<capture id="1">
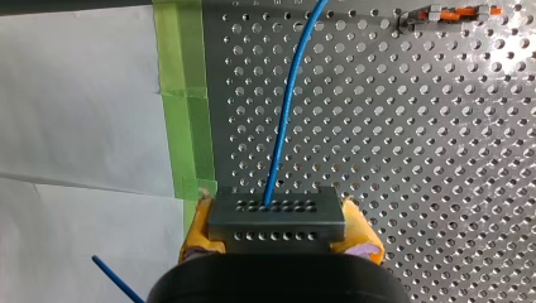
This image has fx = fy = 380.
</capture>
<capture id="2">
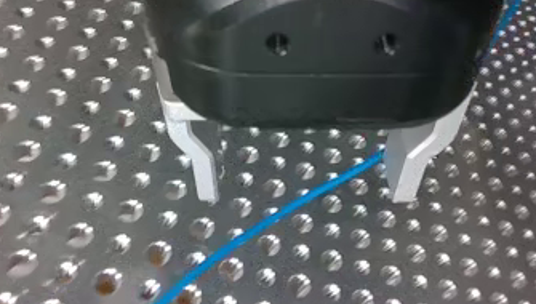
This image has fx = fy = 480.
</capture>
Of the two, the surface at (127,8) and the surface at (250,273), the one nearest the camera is the surface at (250,273).
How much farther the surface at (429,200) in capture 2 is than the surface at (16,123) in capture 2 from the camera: 2 in.
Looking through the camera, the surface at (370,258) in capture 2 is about 8 in away.
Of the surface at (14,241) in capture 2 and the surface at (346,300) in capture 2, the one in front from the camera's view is the surface at (14,241) in capture 2.
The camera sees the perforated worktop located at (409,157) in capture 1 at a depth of 15 in.
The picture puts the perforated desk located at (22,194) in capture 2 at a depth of 7 in.
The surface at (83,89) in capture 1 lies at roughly 17 in from the camera.
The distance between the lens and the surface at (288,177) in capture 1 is 16 in.
